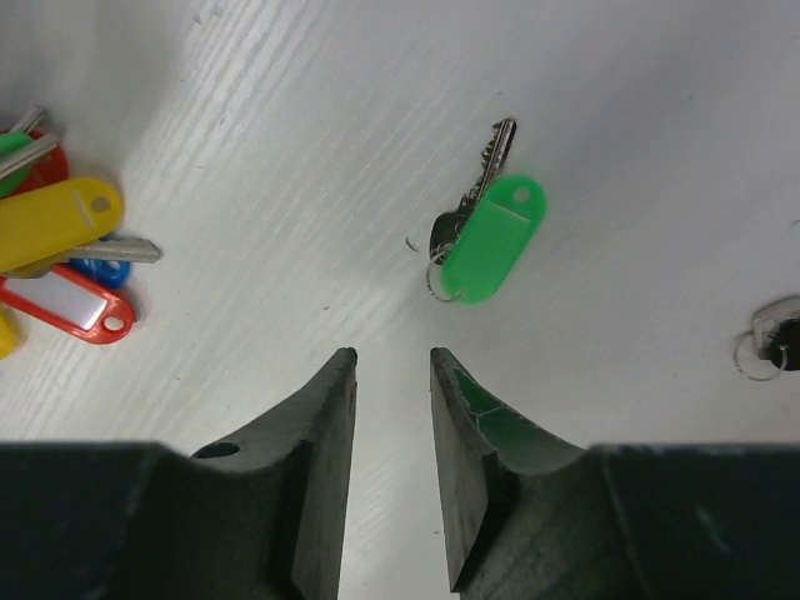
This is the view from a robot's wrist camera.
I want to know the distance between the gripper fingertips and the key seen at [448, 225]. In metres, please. 0.050 m
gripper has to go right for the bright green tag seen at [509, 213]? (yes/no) yes
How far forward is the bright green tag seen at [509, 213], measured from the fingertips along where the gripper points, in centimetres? 4.3 cm
